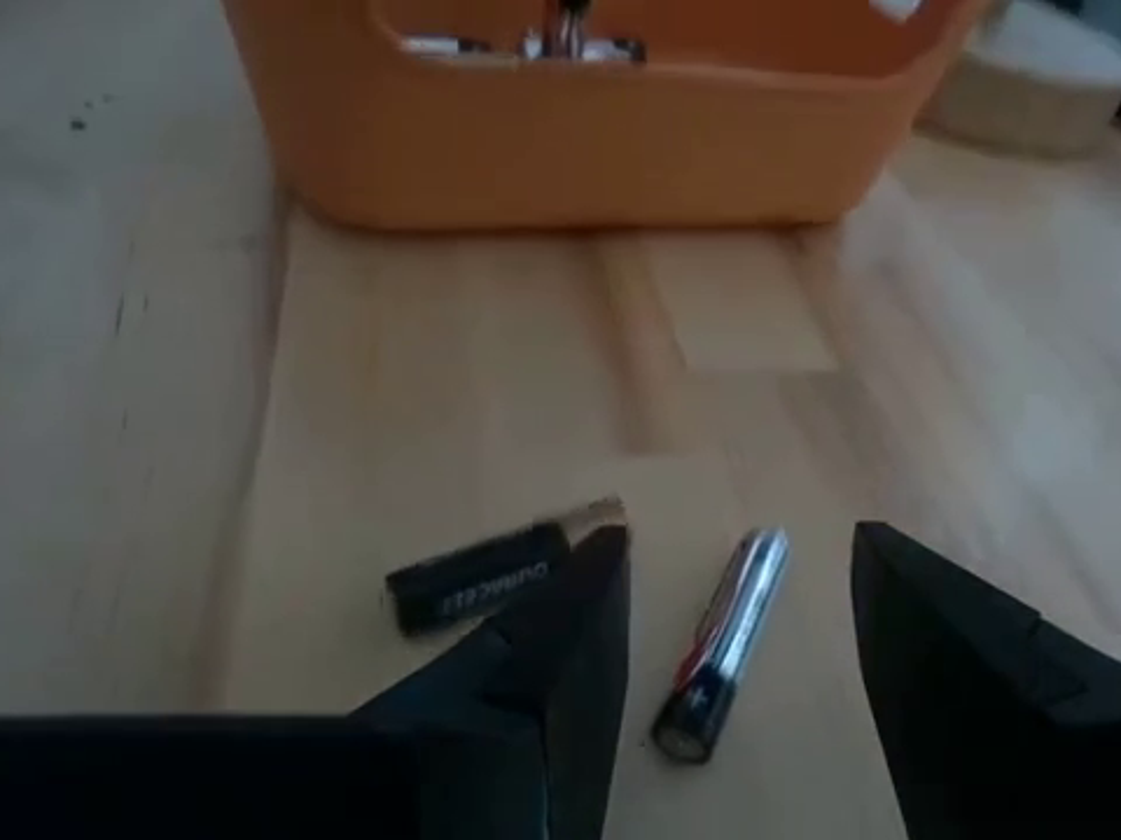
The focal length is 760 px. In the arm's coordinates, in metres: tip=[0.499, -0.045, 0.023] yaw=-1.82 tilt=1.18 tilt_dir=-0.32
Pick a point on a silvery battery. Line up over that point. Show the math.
Silvery battery: pixel (729, 635)
Spot straight below the gripper: (685, 646)
Offset right in the picture: about 0.007 m
Offset up in the picture: about 0.001 m
Picture right, in the arm's axes = (cos(yaw), sin(yaw)) = (cos(-1.82), sin(-1.82)) = (-0.247, -0.969)
Picture up, in the arm's axes = (-sin(yaw), cos(yaw)) = (0.969, -0.247)
Move = offset right * picture right + offset up * picture up = 0.007 * (-0.247, -0.969) + 0.001 * (0.969, -0.247) = (-0.001, -0.007) m
Goal = tip + move = (0.499, -0.045) + (-0.001, -0.007) = (0.498, -0.052) m
Distance to move = sqrt((-0.001)^2 + (-0.007)^2) = 0.007 m
Lined up before the move (within 0.02 m)? 0.007 < 0.02, so yes
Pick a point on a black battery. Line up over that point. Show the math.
Black battery: pixel (491, 579)
Spot straight below the gripper: (685, 646)
Offset right in the picture: about -0.033 m
Offset up in the picture: about 0.006 m
Picture right, in the arm's axes = (cos(yaw), sin(yaw)) = (cos(-1.82), sin(-1.82)) = (-0.247, -0.969)
Picture up, in the arm's axes = (-sin(yaw), cos(yaw)) = (0.969, -0.247)
Move = offset right * picture right + offset up * picture up = -0.033 * (-0.247, -0.969) + 0.006 * (0.969, -0.247) = (0.014, 0.030) m
Goal = tip + move = (0.499, -0.045) + (0.014, 0.030) = (0.513, -0.015) m
Distance to move = sqrt(0.014^2 + 0.030^2) = 0.033 m
Lined up before the move (within 0.02 m)? 0.033 >= 0.02, so no
